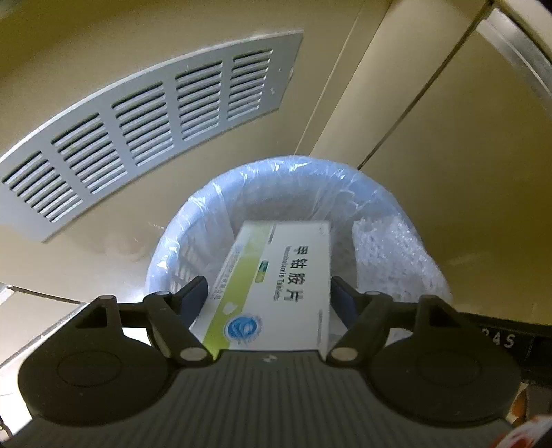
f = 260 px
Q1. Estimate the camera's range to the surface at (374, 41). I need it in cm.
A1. Approximately 19.3 centimeters

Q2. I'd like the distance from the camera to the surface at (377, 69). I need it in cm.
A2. Approximately 21.3 centimeters

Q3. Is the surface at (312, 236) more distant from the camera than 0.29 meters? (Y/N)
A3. N

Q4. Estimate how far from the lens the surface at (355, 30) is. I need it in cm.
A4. Approximately 16.6 centimeters

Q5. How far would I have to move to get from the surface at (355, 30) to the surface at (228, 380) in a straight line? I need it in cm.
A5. Approximately 24.4 centimeters

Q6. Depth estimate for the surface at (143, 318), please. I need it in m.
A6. Approximately 0.086 meters

